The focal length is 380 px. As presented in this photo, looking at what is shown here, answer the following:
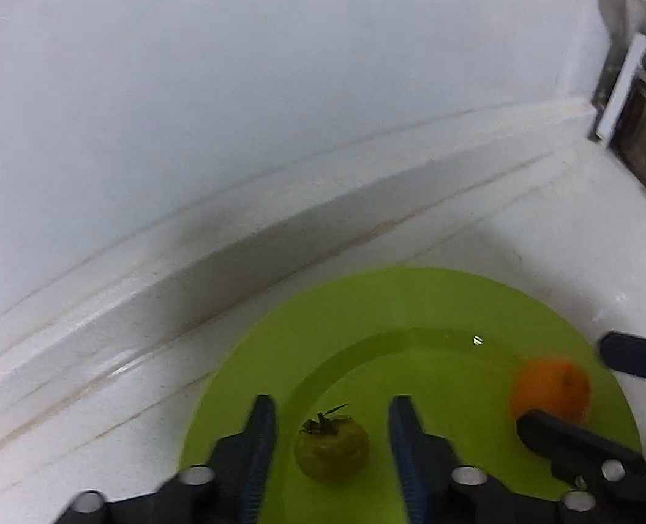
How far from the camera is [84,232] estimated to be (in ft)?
0.461

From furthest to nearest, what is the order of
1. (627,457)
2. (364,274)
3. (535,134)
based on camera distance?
(535,134)
(364,274)
(627,457)

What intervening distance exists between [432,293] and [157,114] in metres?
0.157

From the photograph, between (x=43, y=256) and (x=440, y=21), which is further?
(x=440, y=21)

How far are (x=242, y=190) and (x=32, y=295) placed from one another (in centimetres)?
11.6

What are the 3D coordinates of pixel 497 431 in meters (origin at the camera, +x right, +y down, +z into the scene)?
(0.084, 0.079, 0.153)

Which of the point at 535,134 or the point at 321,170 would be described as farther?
the point at 535,134

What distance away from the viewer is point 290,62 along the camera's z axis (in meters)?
0.150

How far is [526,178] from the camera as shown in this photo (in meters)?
0.304

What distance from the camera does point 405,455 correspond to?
8.4cm

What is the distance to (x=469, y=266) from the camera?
0.230m

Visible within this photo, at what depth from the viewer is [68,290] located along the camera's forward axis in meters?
0.148

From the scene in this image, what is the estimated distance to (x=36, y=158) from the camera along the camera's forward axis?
10.8cm

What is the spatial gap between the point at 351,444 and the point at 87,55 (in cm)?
17.5

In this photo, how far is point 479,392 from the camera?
0.167 metres

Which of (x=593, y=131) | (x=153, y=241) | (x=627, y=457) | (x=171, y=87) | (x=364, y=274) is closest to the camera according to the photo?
(x=627, y=457)

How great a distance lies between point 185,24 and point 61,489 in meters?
0.220

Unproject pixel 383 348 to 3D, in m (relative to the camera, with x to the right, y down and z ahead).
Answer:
(0.030, 0.043, 0.181)

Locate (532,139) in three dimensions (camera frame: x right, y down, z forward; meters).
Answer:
(0.191, -0.120, 0.298)

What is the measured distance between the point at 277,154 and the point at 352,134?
0.154ft

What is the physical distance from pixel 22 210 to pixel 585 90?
0.515m

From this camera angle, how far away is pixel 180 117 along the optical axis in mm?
139
